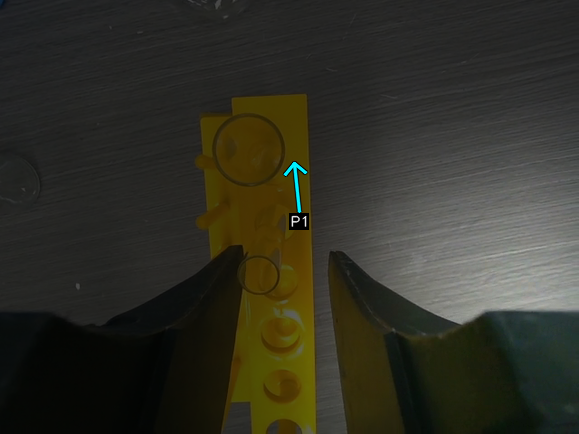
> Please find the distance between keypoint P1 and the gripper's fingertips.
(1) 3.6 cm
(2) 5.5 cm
(2)
